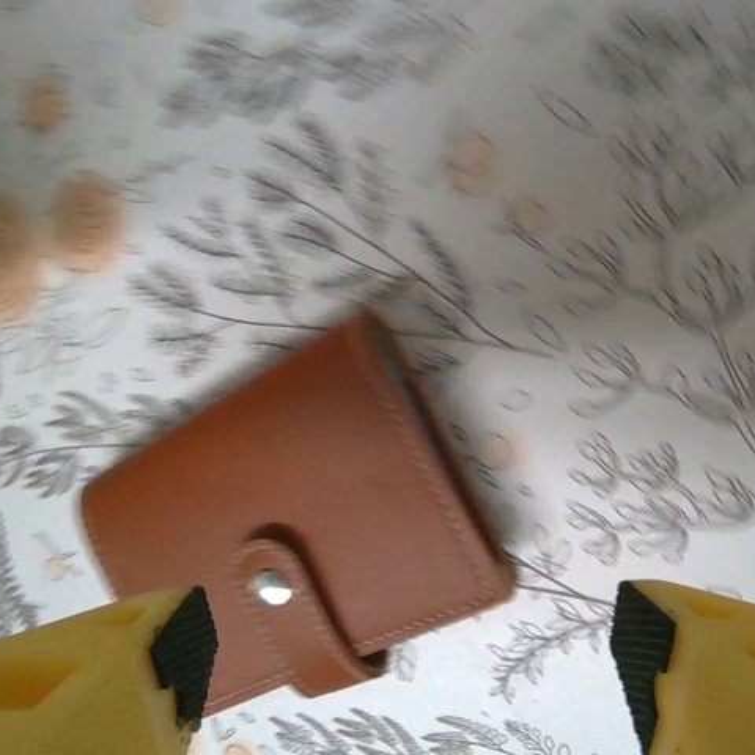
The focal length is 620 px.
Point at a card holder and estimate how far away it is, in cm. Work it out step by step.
Pixel: (310, 499)
Endpoints: (217, 403), (380, 674)
Span in pixels = √((380 − 217)² + (674 − 403)²) = 316 px
True span ≈ 7.9 cm
Distance from the camera = focal length × true span / span in pixels = 620 × 7.9 / 316 = 15.5 cm
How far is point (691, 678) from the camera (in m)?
0.07
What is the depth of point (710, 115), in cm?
12.2
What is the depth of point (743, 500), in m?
0.13
